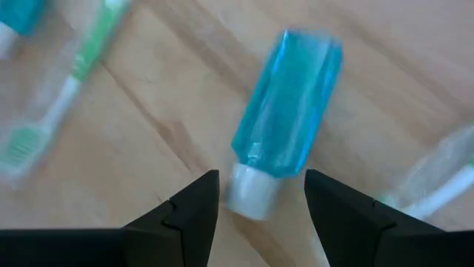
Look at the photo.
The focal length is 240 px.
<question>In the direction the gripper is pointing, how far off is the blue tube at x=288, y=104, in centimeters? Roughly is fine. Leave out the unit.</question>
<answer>1</answer>
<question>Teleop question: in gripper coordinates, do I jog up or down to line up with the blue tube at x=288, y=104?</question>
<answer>up</answer>
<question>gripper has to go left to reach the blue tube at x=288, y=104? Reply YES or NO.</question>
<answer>NO.</answer>
